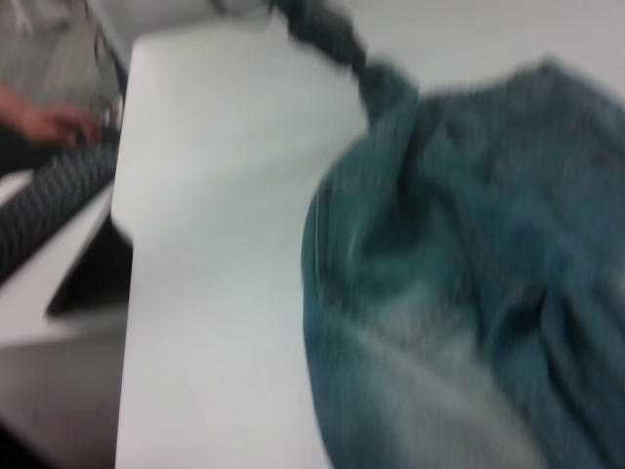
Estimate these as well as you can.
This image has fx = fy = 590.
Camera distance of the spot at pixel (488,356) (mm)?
It's roughly 343 mm from the lens.
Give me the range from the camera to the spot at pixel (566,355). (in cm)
33.1 cm, roughly.
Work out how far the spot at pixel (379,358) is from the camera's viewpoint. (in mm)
346 mm, roughly.
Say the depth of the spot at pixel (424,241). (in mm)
414 mm from the camera.
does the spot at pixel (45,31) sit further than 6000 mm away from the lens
no
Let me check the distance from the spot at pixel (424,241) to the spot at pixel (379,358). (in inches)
Looks like 4.1 in.
